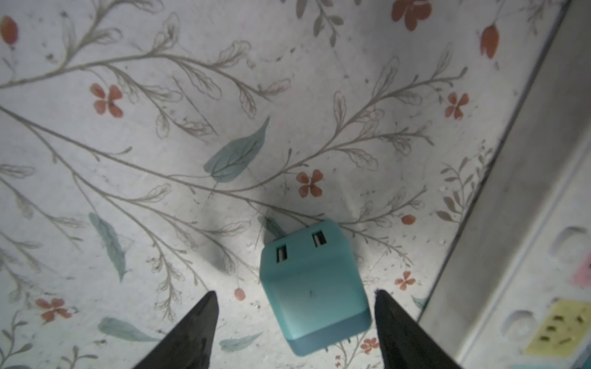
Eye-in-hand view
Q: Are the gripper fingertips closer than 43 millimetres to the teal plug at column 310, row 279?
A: Yep
